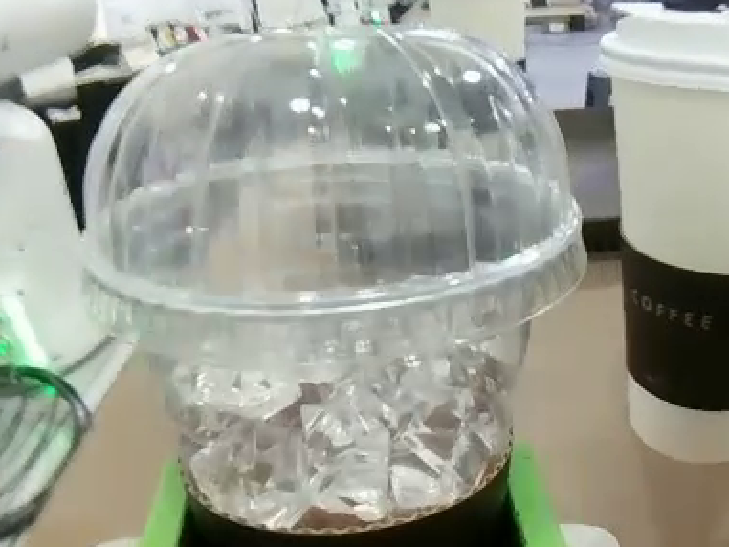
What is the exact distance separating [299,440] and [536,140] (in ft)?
0.184

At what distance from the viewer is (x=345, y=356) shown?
9.0cm

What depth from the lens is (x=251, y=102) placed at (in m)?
0.093

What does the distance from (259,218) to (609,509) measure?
0.190 m

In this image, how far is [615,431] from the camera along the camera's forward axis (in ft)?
0.867

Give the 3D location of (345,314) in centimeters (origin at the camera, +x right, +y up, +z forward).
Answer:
(-0.2, -0.5, 8.8)

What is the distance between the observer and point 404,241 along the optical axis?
0.092m

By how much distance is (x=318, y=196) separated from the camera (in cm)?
9.2

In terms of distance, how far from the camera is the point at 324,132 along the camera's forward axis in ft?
0.304

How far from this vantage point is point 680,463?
23.4 centimetres

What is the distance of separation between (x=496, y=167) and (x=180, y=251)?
1.78 inches

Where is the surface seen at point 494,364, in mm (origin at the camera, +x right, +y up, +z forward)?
(20, -14, 104)

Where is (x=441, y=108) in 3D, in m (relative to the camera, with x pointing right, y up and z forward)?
(0.010, 0.023, 0.095)

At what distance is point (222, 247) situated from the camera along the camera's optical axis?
9.2 centimetres

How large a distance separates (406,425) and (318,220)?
0.104ft

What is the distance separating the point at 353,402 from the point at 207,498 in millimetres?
30

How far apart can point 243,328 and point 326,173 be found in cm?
2.3

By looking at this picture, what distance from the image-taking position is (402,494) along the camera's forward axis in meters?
0.100
